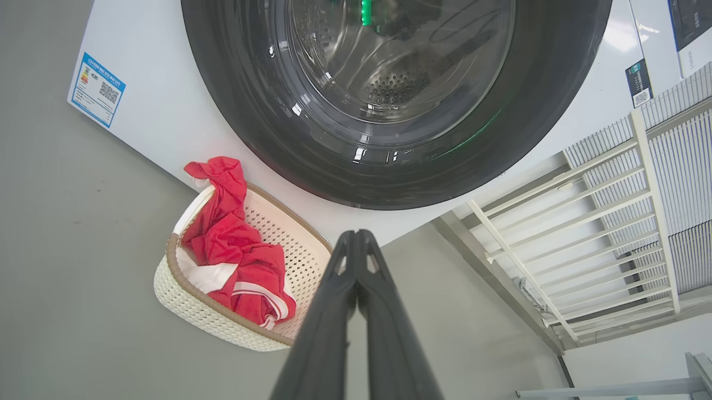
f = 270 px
distance camera to the white slatted rack at (612, 222) - 169.5 centimetres.
the point at (402, 94) z distance from camera - 41.8 centimetres.
lens-to-point at (184, 379) distance - 40.5 centimetres.
line length the white slatted rack at (612, 222) to the point at (234, 37) - 226.4 centimetres.
the point at (529, 190) vs the point at (234, 37) farther - The point at (529, 190).
Euclidean distance the point at (402, 94) to the point at (529, 190) - 154.9 centimetres.
3D distance between the point at (172, 296) and the point at (237, 15) - 38.3 centimetres.
